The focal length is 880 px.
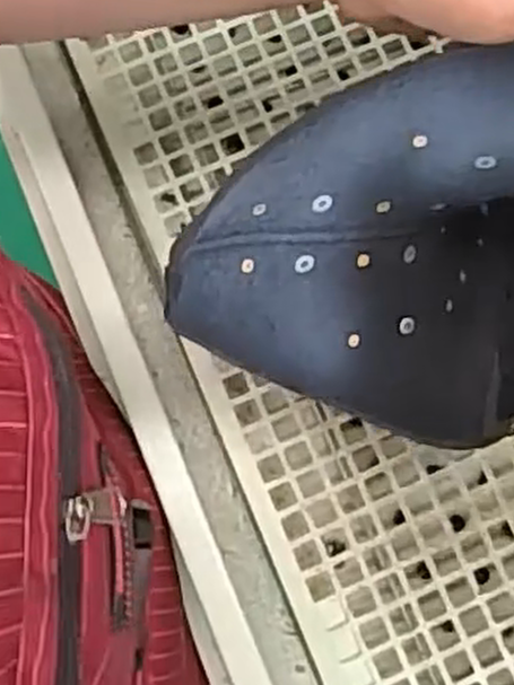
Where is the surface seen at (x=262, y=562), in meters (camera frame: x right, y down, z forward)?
(0.004, 0.095, 0.395)

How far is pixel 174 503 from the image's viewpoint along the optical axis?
365mm

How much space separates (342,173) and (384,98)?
0.032 meters

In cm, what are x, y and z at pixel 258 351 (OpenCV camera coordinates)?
(0.1, 0.3, 30.5)

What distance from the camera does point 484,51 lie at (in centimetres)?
24.6

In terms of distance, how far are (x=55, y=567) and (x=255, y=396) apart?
0.185m

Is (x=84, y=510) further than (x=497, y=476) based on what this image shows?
No

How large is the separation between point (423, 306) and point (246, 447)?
112 millimetres

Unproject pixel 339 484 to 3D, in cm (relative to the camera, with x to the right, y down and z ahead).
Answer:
(3.8, 6.3, 39.7)

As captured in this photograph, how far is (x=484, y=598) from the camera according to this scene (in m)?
0.380

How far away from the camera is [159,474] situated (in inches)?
14.49

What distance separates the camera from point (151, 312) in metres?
0.421

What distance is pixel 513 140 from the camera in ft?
0.869

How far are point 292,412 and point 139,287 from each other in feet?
0.307

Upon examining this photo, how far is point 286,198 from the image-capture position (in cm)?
27.8

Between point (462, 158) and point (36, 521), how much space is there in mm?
166

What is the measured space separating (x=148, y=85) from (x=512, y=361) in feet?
0.741

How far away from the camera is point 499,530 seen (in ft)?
1.260

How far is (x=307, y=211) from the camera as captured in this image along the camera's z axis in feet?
0.946

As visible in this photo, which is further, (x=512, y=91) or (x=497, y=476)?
(x=497, y=476)
